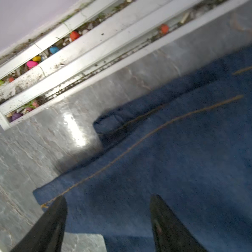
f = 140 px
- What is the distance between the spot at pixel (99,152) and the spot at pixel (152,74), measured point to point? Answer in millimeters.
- 71mm
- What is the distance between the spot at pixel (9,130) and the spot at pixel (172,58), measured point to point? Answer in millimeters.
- 147mm
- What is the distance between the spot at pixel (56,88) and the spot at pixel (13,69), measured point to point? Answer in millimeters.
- 67mm
